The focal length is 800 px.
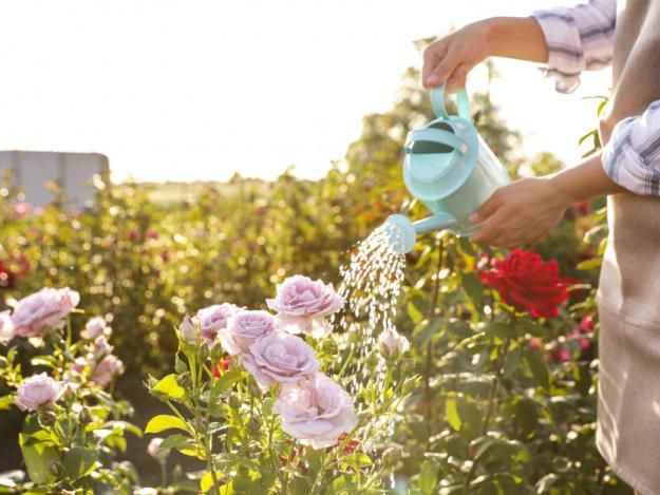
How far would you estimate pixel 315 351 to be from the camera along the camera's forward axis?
1.02 metres

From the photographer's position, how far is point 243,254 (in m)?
3.38

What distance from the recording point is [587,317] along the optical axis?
2129mm

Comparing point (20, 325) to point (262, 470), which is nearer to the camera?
point (262, 470)

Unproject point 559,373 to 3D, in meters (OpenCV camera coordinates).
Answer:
(0.59, 0.33, 2.09)

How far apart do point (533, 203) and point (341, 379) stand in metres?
0.40

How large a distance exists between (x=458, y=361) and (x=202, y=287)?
170 centimetres

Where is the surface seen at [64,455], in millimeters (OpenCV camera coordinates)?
(-426, 335, 1283)

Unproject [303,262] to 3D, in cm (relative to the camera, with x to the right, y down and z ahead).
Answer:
(-11, 6, 326)

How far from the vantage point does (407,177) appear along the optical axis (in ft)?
4.52

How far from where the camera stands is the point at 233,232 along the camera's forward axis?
353 cm

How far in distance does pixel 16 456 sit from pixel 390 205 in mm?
1642

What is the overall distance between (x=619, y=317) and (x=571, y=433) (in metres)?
0.74

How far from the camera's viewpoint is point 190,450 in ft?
3.60

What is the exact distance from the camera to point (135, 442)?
9.96 feet

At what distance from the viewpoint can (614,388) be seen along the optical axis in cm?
128

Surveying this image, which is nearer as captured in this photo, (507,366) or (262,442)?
(262,442)

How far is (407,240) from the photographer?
1236 mm

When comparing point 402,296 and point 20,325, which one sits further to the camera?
point 402,296

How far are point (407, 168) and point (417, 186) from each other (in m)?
0.04

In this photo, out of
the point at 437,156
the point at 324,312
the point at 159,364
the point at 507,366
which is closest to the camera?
the point at 324,312

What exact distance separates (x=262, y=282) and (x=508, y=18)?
6.53 ft

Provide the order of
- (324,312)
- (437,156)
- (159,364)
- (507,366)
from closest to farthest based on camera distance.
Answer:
(324,312) < (437,156) < (507,366) < (159,364)
